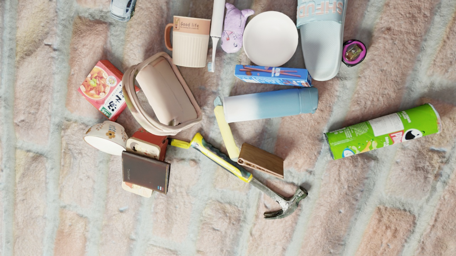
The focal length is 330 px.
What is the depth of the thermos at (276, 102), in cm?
76.9
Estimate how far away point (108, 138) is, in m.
0.81
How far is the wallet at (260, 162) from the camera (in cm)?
79.0
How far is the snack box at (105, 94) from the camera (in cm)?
83.0
